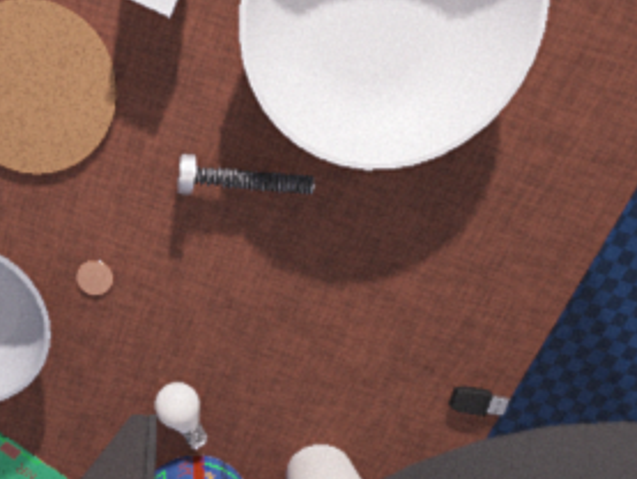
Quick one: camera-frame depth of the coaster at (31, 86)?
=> The coaster at (31, 86) appears at a camera distance of 0.332 meters.
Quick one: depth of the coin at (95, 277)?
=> The coin at (95, 277) appears at a camera distance of 0.376 meters.
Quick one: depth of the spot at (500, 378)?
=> The spot at (500, 378) appears at a camera distance of 0.456 meters.
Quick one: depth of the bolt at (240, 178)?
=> The bolt at (240, 178) appears at a camera distance of 0.363 meters.
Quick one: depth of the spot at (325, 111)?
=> The spot at (325, 111) appears at a camera distance of 0.365 meters.
